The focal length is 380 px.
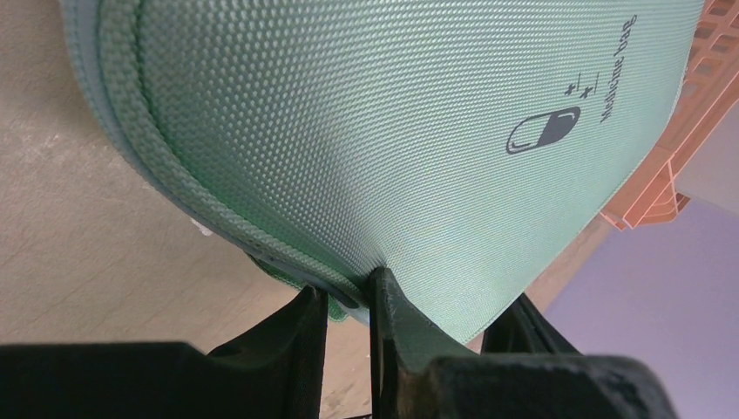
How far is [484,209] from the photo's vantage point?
16.1cm

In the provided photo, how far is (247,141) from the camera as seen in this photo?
92mm

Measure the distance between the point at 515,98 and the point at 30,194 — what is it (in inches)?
7.05

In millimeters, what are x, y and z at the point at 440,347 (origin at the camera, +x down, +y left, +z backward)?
(28, -14, -78)

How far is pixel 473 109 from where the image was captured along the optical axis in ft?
0.421

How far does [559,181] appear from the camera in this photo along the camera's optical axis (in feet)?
0.614

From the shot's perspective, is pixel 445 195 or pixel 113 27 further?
pixel 445 195

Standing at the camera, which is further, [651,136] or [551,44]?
[651,136]

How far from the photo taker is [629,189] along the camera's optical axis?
1.105 feet

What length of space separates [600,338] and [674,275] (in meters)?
0.185

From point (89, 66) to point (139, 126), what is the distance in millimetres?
14

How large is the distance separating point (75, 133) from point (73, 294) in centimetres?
7.5

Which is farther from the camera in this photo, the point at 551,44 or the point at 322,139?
the point at 551,44

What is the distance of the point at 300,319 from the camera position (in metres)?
0.095

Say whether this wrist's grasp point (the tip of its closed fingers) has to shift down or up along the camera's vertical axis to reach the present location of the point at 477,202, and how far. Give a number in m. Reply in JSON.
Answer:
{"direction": "up", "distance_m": 0.029}

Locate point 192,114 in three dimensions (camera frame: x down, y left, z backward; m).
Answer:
(-0.022, 0.041, -0.083)

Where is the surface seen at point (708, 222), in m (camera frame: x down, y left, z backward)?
(0.017, -0.645, -0.717)

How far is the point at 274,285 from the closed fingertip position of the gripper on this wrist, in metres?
0.108

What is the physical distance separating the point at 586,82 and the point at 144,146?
16.3 centimetres

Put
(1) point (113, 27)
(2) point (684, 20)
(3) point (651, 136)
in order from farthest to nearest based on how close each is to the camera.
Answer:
(3) point (651, 136)
(2) point (684, 20)
(1) point (113, 27)

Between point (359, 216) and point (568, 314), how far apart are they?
2.694 feet

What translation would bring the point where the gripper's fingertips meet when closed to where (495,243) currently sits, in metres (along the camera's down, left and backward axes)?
(-0.010, -0.067, -0.035)

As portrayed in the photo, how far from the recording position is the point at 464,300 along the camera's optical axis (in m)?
0.194

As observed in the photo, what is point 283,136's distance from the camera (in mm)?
96

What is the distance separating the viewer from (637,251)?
30.06 inches

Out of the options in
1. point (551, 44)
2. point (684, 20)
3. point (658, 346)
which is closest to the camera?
point (551, 44)

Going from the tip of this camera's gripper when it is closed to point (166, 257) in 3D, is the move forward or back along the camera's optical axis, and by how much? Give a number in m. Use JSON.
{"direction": "forward", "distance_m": 0.032}
